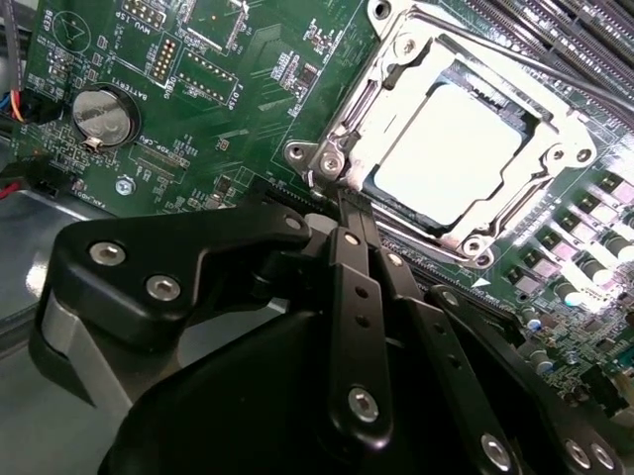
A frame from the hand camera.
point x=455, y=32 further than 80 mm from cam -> Yes.
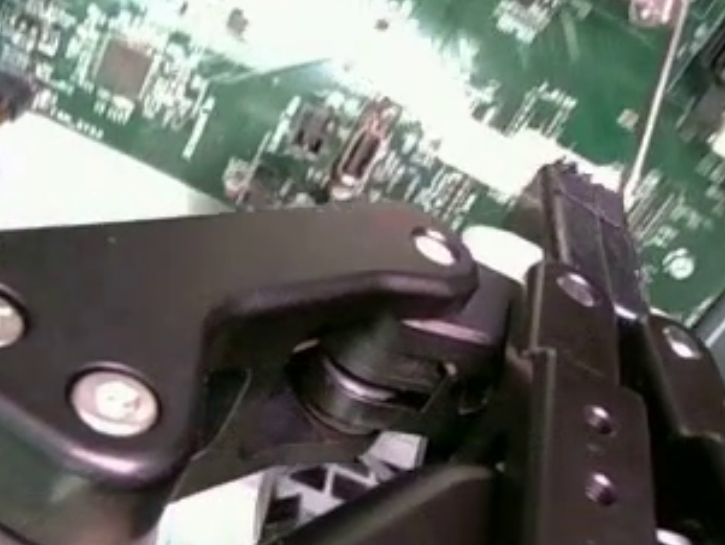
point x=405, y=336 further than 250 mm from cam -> No.
